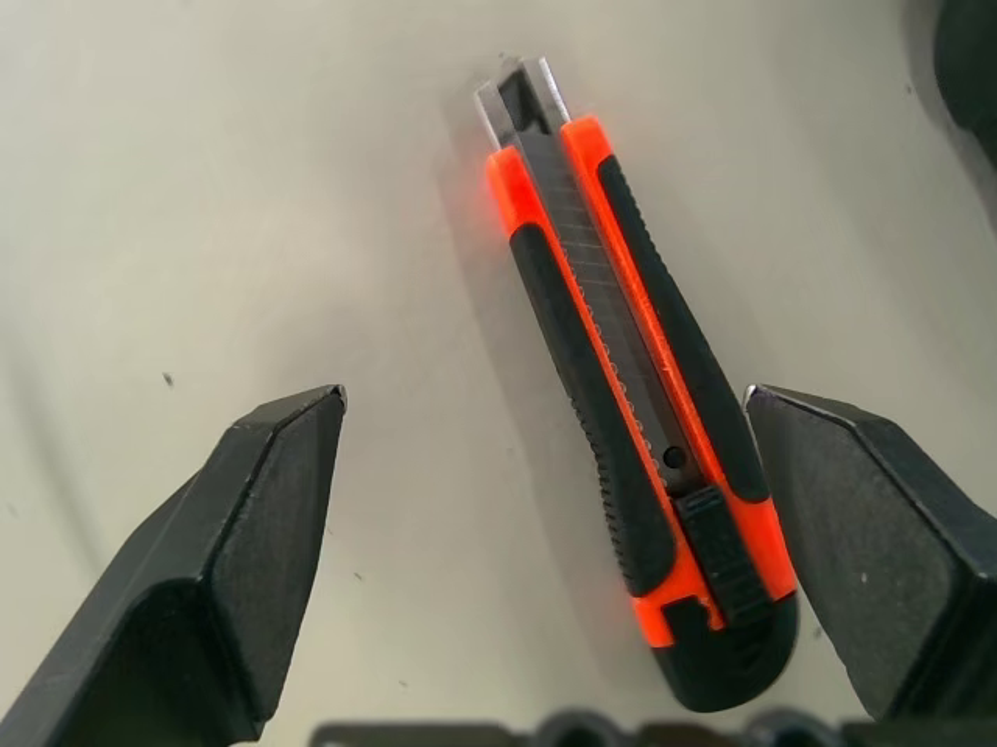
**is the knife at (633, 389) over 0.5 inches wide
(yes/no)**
Yes.

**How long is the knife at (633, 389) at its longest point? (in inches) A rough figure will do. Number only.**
5

